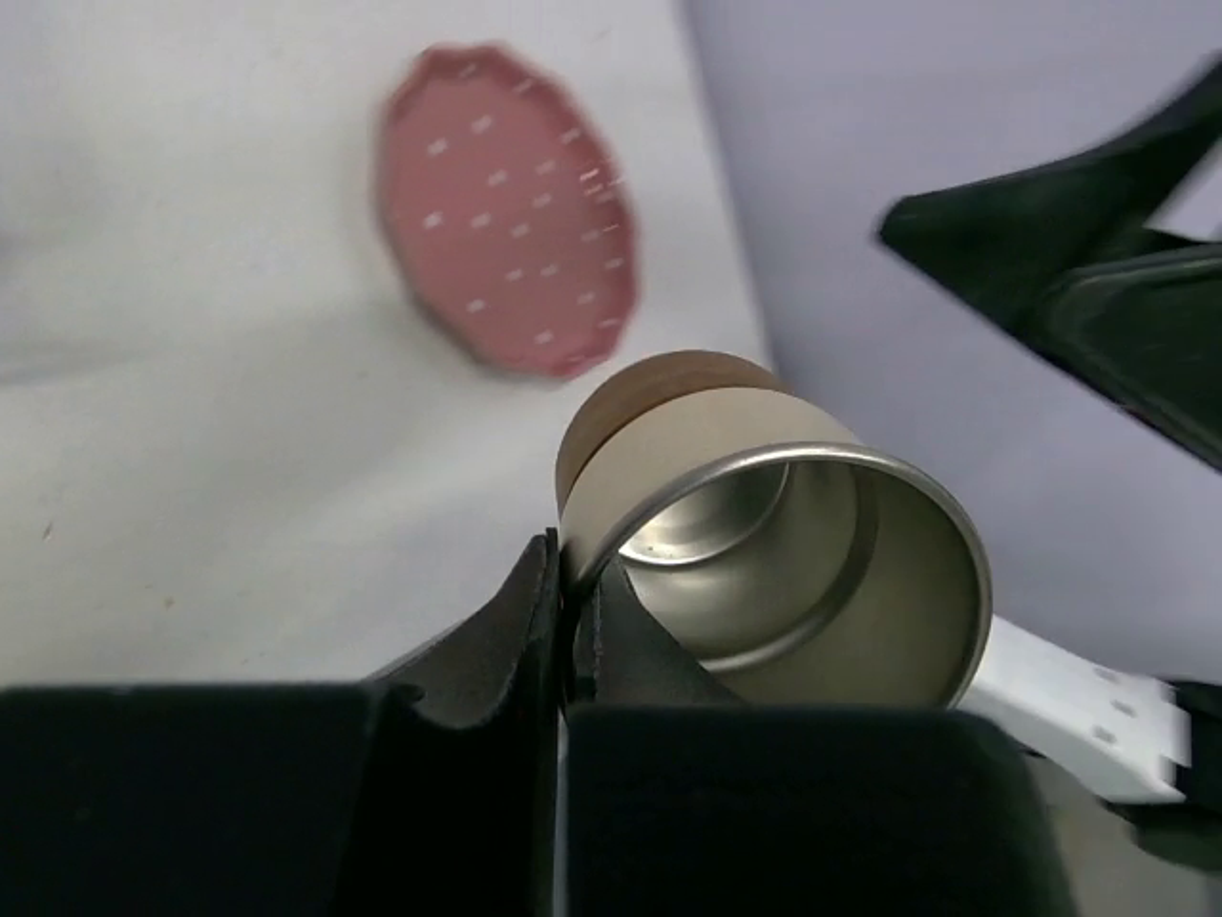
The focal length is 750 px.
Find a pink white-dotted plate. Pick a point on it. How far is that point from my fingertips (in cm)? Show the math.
Where the fingertips would meet: pixel (578, 552), depth ≈ 14.9 cm
Pink white-dotted plate: pixel (506, 218), depth ≈ 44.2 cm
Forward = object depth - fingertip depth = 44.2 - 14.9 = 29.3 cm
Right of the fingertips ≈ -5.4 cm
Down from the fingertips ≈ -16.2 cm
Total distance = √(forward² + right² + down²) = √(29.3² + (-5.4)² + (-16.2)²) = 33.9 cm
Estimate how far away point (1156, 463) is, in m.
0.558
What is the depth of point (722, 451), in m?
0.119
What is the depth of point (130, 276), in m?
0.298
